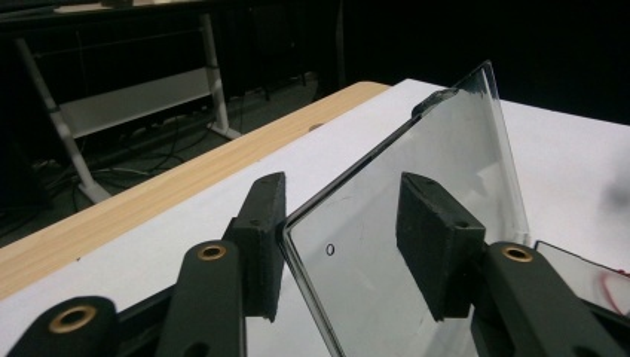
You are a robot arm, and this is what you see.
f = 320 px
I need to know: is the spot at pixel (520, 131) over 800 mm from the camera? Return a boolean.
false
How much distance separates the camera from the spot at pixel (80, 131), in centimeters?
139.1 cm or so.
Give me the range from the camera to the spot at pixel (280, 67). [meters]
2.377 m from the camera.
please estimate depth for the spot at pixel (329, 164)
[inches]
The camera is 15.1 in from the spot at pixel (329, 164).
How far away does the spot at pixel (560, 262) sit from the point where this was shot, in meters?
That's 0.212 m.
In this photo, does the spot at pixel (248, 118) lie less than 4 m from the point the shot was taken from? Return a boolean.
true
